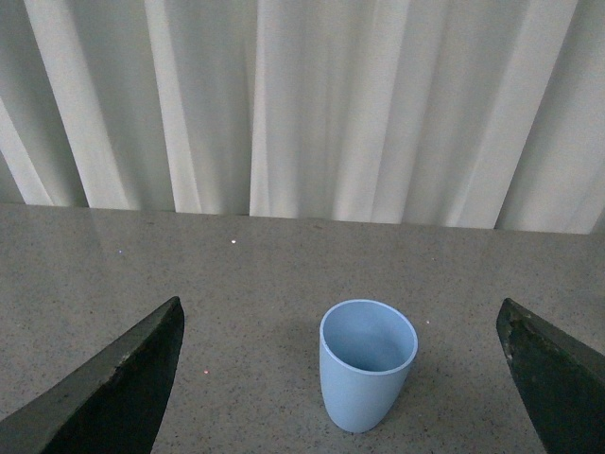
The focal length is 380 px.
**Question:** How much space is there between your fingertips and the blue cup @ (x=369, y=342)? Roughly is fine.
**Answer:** 28 centimetres

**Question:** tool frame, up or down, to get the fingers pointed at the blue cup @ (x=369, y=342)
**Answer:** down

